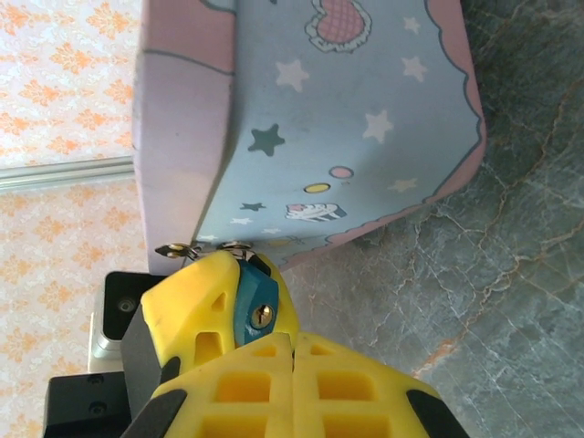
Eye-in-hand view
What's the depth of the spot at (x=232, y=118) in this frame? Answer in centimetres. 6.3 cm
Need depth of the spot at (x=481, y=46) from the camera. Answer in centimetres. 11.0 cm
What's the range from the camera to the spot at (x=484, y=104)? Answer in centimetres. 11.3 cm
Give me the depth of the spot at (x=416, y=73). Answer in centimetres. 7.3 cm
